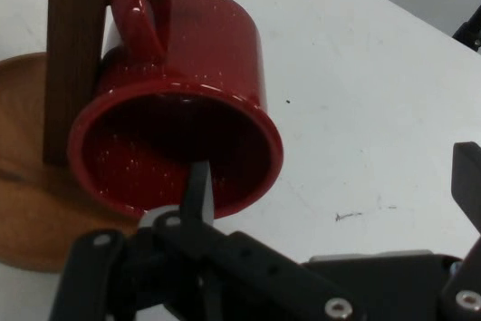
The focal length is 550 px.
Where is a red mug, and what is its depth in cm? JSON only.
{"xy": [154, 130], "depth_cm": 31.8}
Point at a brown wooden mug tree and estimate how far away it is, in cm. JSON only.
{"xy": [19, 208], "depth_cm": 29.3}
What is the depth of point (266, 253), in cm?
11.4
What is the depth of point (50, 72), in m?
0.256
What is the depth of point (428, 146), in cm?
43.7
